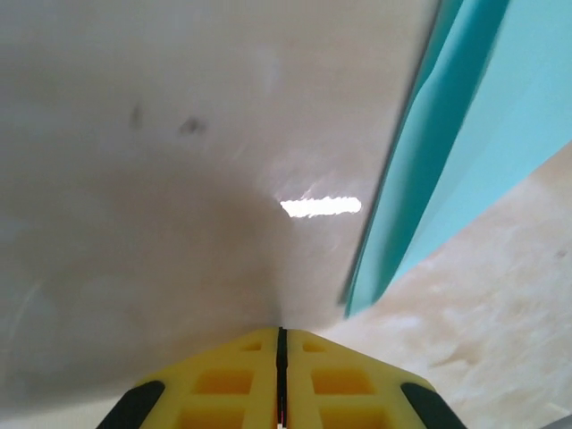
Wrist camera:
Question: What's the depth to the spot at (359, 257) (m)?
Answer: 0.094

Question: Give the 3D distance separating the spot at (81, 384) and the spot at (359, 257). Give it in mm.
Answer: 75

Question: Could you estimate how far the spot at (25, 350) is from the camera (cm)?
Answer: 7.4

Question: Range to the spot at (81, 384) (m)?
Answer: 0.082

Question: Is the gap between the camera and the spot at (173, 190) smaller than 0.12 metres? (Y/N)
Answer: Y

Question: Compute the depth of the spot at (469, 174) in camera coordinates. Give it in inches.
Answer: 3.7

